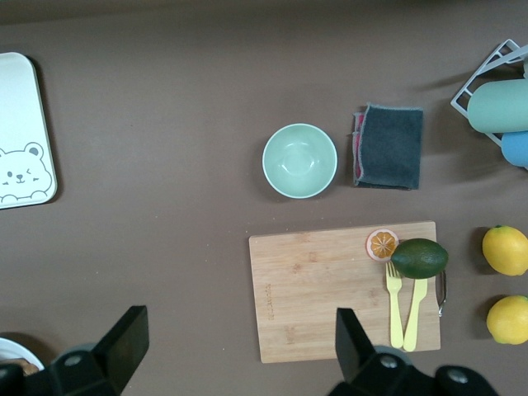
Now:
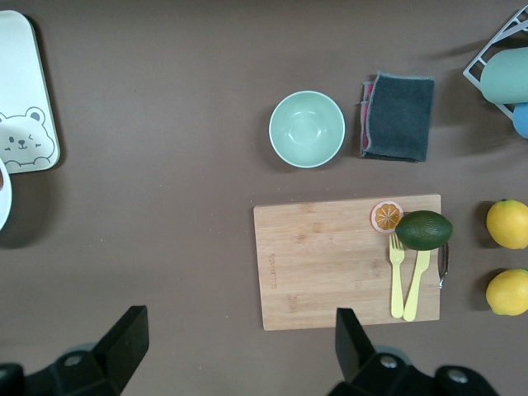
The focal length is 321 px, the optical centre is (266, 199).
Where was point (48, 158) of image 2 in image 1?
[45, 192]
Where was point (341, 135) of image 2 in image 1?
[333, 165]
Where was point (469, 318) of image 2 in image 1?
[471, 346]
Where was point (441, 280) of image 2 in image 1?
[440, 308]
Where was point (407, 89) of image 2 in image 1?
[397, 119]
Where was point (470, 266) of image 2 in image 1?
[469, 293]
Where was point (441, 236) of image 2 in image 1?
[437, 264]
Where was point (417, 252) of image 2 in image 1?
[414, 281]
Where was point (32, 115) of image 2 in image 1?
[31, 150]
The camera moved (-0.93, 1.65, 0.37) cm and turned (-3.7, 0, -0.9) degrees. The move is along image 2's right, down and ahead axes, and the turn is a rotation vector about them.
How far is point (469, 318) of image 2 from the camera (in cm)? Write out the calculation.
Same point in image 1: (471, 346)
Lens distortion: small
With the camera's turn undone = (471, 346) rotated by (3.7, 0, 0.9) degrees = (463, 325)
Shift in y = 325 - 318 = 7 px, too small to triangulate
Depth: about 60.1 cm
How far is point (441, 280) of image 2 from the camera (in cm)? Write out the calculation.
Same point in image 1: (440, 308)
Lens distortion: small
With the camera's turn undone = (440, 308) rotated by (3.7, 0, 0.9) degrees = (435, 288)
Shift in y = 288 - 280 = 8 px, too small to triangulate
Depth: about 58.5 cm
